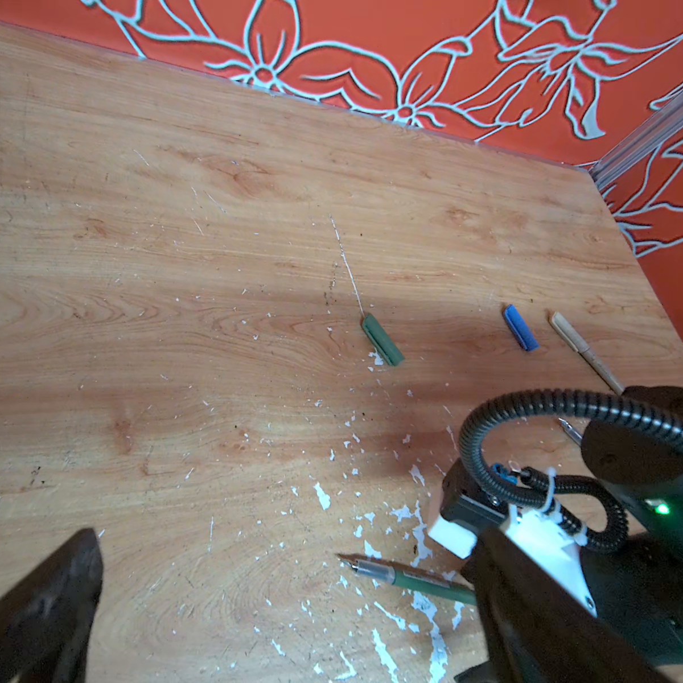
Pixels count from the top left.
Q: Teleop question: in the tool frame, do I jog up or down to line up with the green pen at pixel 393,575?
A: Down.
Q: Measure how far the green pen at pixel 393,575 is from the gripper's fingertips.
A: 0.261 metres.
